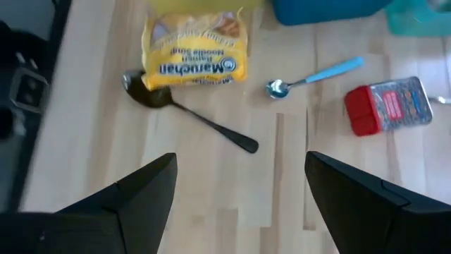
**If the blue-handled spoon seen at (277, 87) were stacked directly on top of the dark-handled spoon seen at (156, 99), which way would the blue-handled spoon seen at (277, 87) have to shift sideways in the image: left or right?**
Left.

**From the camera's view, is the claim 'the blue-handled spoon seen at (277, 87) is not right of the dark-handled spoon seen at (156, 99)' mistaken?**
Yes.

